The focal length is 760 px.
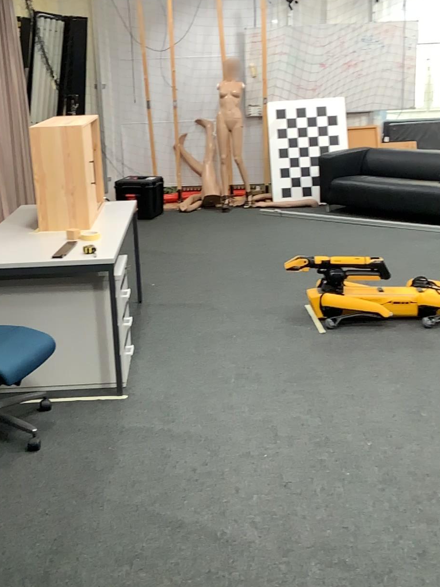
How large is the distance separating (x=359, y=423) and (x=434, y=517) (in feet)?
2.49

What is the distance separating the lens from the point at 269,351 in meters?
4.45

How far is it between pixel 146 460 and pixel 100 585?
818 mm

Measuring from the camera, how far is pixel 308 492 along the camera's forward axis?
119 inches

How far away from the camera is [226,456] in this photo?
10.8 feet

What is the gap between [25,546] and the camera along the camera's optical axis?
2707mm

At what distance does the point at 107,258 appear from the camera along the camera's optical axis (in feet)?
12.6

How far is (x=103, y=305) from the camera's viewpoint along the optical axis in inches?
150

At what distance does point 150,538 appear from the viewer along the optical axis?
9.00 ft

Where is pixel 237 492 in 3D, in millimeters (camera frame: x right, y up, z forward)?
(65, -769, 3029)

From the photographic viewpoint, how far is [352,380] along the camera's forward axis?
4.03 metres

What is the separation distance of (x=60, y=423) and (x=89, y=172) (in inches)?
61.1

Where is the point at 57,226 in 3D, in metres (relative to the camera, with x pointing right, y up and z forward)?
(-0.92, 0.38, 4.28)

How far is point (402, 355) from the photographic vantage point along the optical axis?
4.35 m

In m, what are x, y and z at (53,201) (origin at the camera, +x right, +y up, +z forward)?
(-0.94, 0.52, 4.27)
